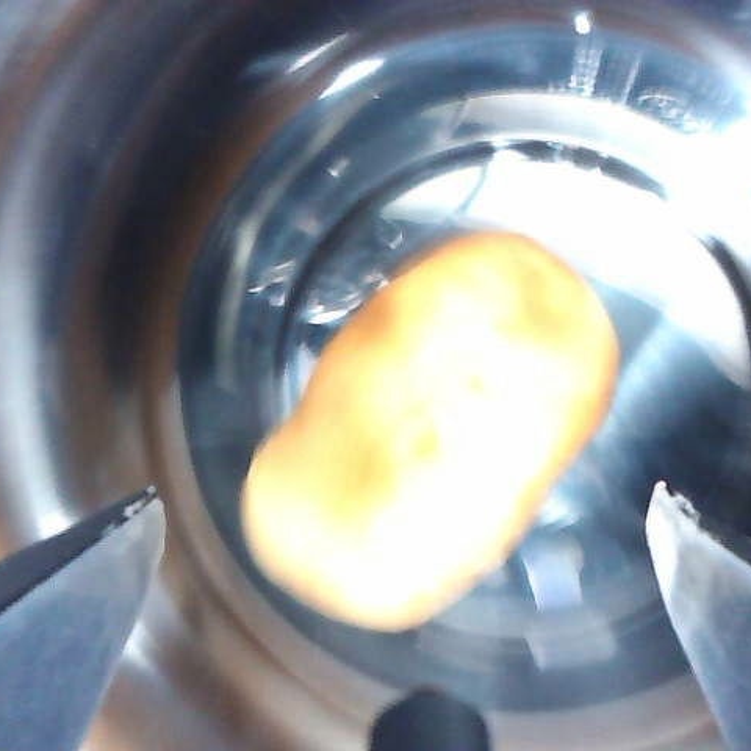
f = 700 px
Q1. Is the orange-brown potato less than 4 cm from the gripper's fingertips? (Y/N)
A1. Y

